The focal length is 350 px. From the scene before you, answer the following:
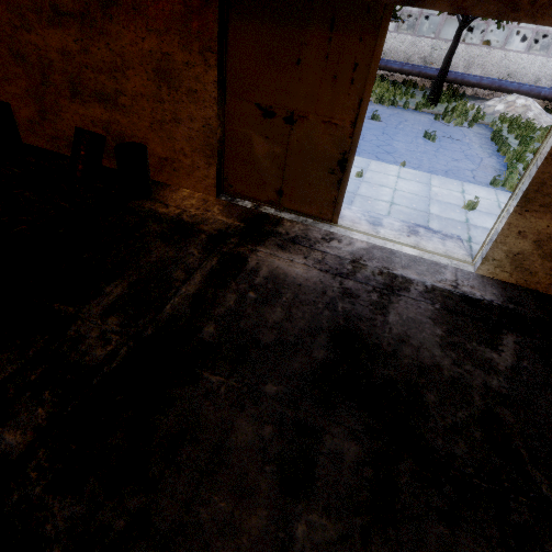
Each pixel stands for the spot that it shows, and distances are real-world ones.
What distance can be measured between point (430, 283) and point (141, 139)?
674 cm

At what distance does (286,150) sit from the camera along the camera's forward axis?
7.03m

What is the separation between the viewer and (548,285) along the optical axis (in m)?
6.47

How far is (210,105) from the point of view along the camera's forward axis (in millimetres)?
6738

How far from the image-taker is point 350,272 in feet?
20.9

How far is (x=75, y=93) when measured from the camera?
301 inches

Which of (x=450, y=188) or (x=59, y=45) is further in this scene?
(x=450, y=188)

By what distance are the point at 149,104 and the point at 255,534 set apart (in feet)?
24.6

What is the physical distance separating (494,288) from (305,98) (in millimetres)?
4902

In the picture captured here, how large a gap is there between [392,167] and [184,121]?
24.3ft

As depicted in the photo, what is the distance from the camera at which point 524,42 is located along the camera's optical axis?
37.1 meters

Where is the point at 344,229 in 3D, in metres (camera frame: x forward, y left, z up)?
(7.49, -1.45, 0.99)

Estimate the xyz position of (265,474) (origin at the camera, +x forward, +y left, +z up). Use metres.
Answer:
(3.59, 0.11, -2.02)

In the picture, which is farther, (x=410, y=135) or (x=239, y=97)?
(x=410, y=135)

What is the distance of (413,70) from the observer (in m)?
22.3

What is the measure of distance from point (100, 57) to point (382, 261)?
22.6 feet

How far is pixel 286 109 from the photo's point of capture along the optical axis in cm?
657

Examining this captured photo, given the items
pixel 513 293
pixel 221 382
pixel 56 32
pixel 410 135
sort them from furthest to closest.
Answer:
1. pixel 410 135
2. pixel 56 32
3. pixel 513 293
4. pixel 221 382

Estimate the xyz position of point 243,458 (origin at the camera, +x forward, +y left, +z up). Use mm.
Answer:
(3691, 345, -1902)

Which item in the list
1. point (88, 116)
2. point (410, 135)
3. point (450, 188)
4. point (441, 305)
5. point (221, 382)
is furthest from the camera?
point (410, 135)

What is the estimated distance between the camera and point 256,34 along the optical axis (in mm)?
6030

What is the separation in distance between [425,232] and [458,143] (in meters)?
8.83

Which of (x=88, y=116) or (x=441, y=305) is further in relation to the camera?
(x=88, y=116)
